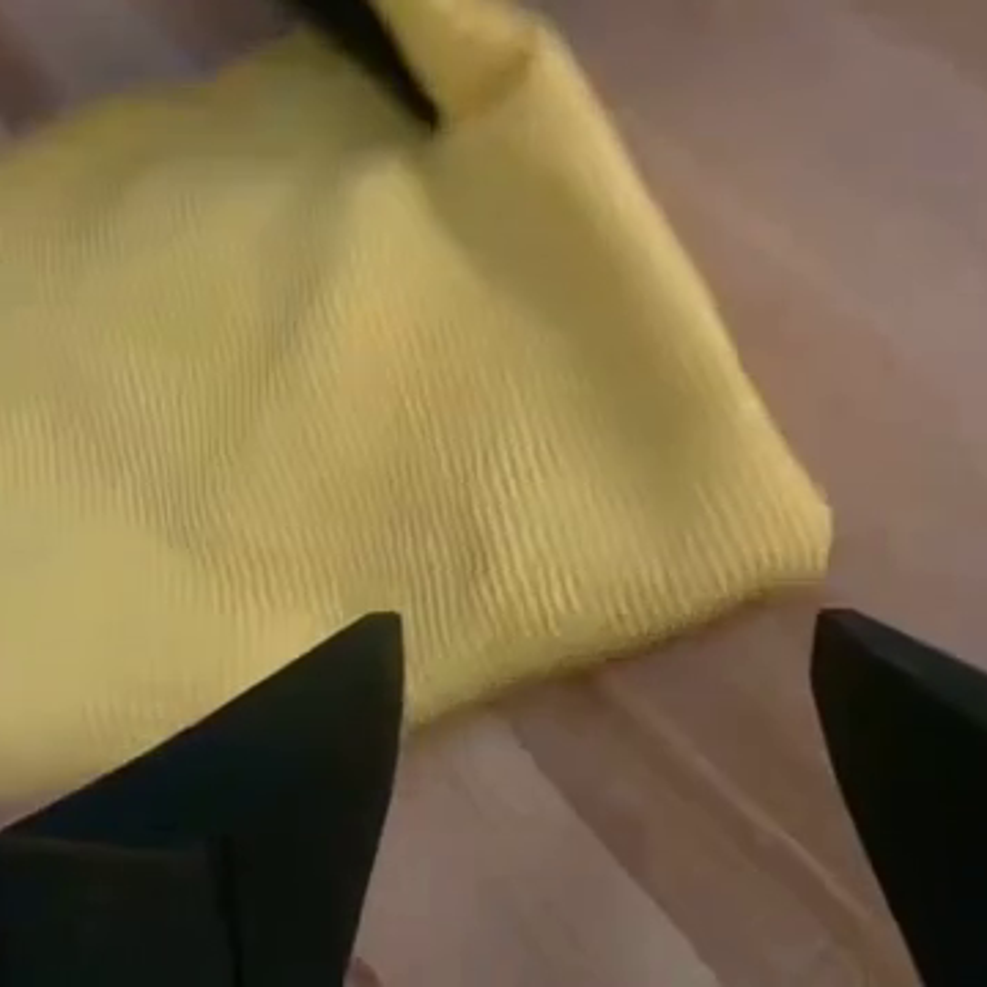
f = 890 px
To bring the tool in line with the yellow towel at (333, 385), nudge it left.
